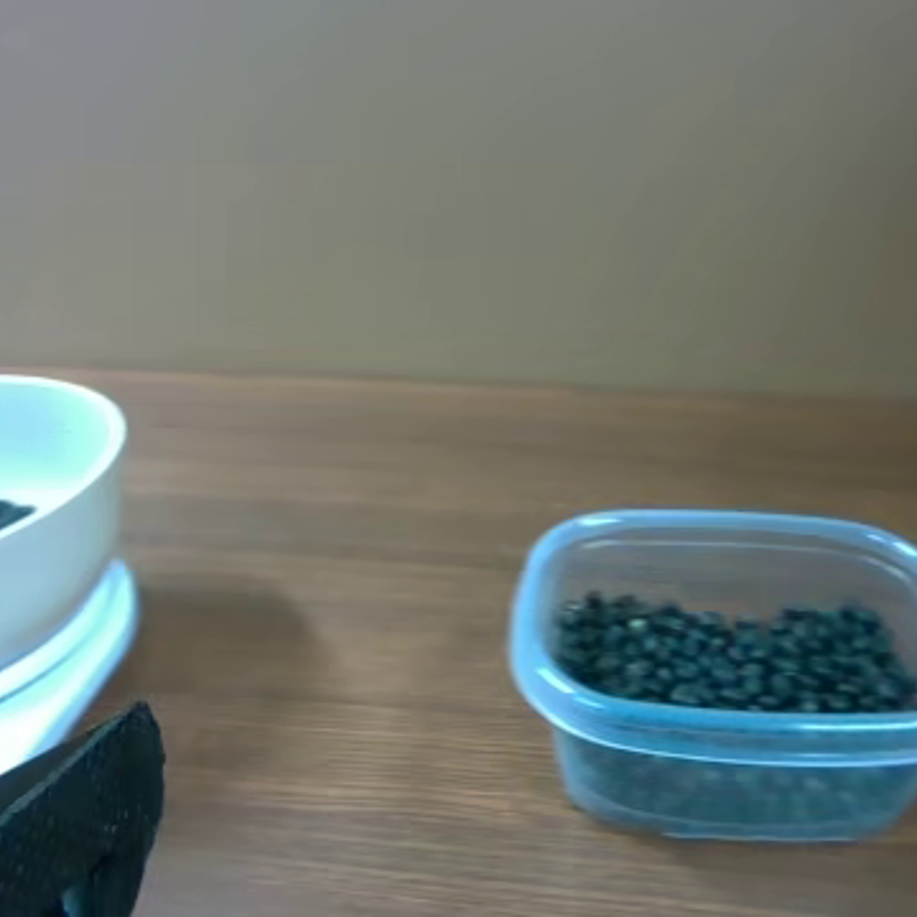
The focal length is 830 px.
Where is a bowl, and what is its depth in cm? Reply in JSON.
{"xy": [683, 773], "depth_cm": 25.8}
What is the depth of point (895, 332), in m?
0.603
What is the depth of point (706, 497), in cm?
49.4
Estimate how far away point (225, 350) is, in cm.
63.0
